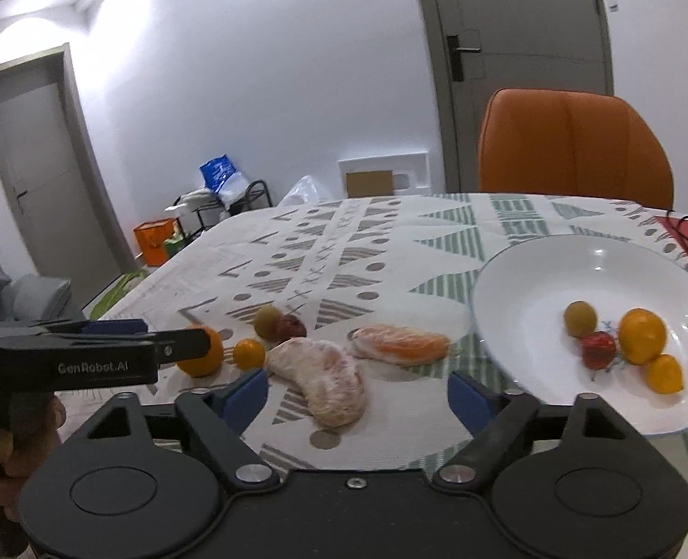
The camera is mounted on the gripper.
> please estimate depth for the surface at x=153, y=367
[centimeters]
14.9cm
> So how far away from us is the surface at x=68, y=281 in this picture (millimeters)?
1201mm
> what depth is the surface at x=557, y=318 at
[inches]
8.7in
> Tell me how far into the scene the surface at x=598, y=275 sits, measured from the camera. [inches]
9.2in
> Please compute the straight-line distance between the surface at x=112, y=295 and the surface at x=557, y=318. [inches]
105.8in
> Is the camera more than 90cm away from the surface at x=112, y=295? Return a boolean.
True
